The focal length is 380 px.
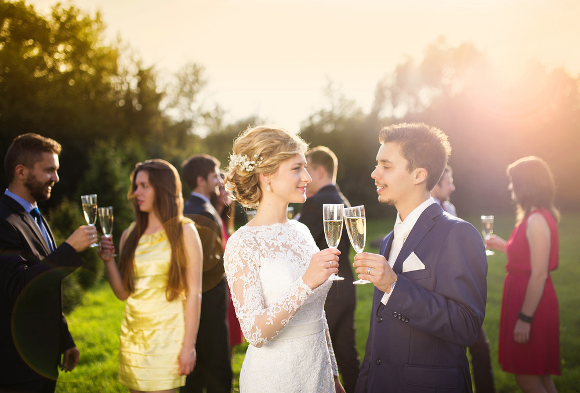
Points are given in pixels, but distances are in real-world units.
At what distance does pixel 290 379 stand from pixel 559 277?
1067 centimetres

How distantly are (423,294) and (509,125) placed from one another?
804 inches

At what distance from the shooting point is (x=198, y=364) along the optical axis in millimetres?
4379

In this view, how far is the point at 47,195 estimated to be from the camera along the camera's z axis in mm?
3352

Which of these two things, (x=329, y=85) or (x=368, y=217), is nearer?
(x=368, y=217)

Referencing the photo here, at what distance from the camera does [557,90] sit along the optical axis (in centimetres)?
1836

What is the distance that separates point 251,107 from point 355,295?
92.8 ft

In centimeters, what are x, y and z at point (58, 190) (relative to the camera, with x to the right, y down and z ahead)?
(-857, -24, 1397)

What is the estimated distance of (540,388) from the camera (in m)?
3.54

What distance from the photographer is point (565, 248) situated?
1359 centimetres

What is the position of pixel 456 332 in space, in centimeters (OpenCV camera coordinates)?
(89, 73, 203)

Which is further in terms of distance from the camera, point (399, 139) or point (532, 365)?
point (532, 365)

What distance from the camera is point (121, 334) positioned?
3504 millimetres

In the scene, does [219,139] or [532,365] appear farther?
[219,139]

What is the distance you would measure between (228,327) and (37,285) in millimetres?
2323

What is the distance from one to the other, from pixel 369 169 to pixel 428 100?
553cm

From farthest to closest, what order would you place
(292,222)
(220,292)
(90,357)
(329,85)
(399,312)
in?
1. (329,85)
2. (90,357)
3. (220,292)
4. (292,222)
5. (399,312)

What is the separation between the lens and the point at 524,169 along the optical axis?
3.91m

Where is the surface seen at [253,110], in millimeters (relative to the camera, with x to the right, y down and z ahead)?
(-3021, -7153, 31453)

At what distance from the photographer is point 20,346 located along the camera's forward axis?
2832mm

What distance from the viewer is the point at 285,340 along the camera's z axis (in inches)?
95.5

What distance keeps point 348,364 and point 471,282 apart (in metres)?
2.89

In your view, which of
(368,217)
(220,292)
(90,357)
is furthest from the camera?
(368,217)
